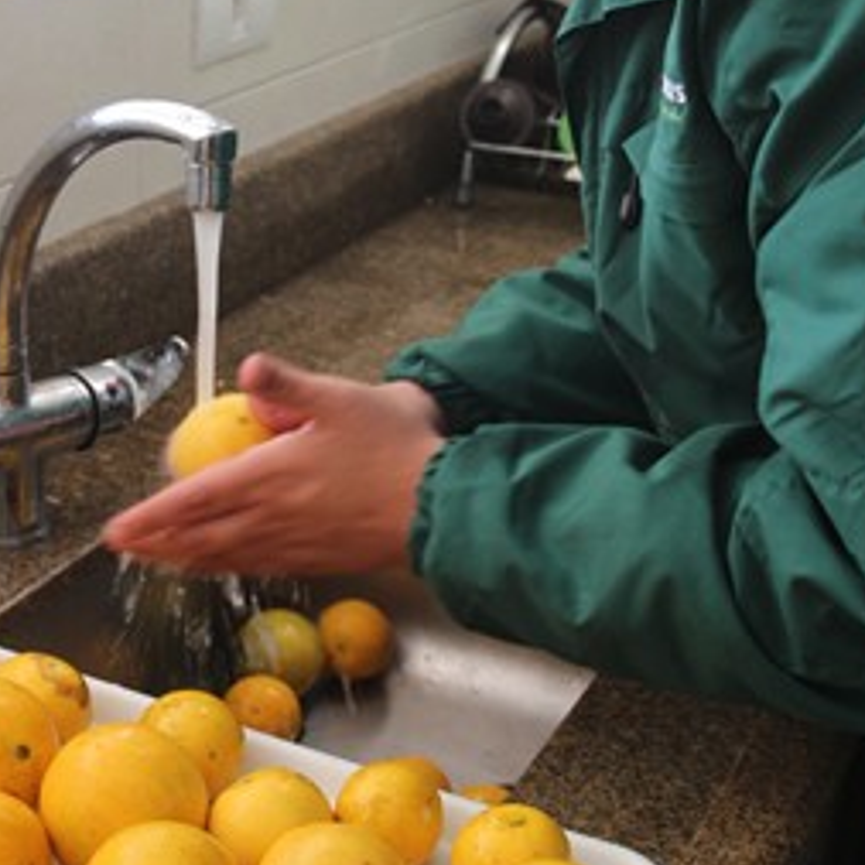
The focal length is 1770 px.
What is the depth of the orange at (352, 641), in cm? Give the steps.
Edges: (355, 598), (355, 685)
Real span ≈ 6.5 cm
Apparent span = 685 − 598 = 87 px
Depth = focal length × real span ÷ apparent span = 1770 × 6.5 ÷ 87 = 132.2 cm
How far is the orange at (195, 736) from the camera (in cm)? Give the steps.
Edges: (160, 697), (232, 782)
Real span ≈ 6.1 cm
Apparent span = √((232 − 160)² + (782 − 697)²) = 111 px
Depth = focal length × real span ÷ apparent span = 1770 × 6.1 ÷ 111 = 97.3 cm
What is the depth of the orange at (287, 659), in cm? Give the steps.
Edges: (300, 611), (300, 700)
Real span ≈ 6.4 cm
Apparent span = 700 − 611 = 89 px
Depth = focal length × real span ÷ apparent span = 1770 × 6.4 ÷ 89 = 127.3 cm
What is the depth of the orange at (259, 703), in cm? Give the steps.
Edges: (225, 702), (299, 702)
Real span ≈ 4.8 cm
Apparent span = 299 − 225 = 74 px
Depth = focal length × real span ÷ apparent span = 1770 × 4.8 ÷ 74 = 114.8 cm
